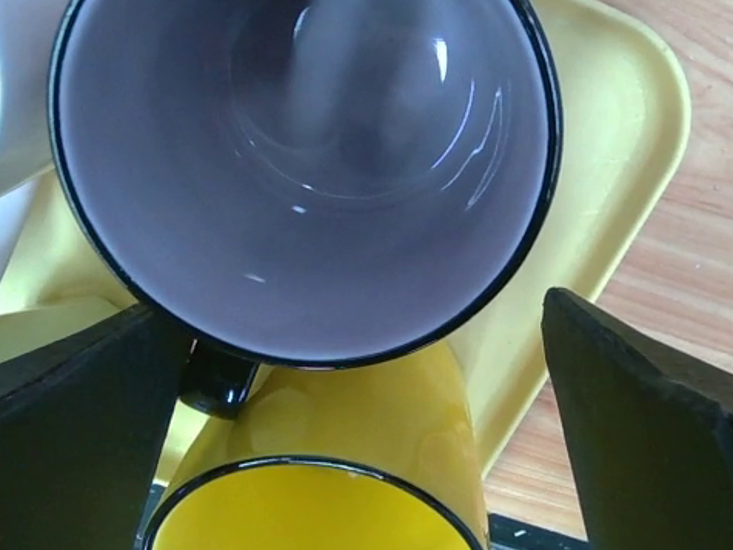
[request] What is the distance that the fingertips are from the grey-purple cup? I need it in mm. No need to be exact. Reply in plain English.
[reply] It measures 63 millimetres.
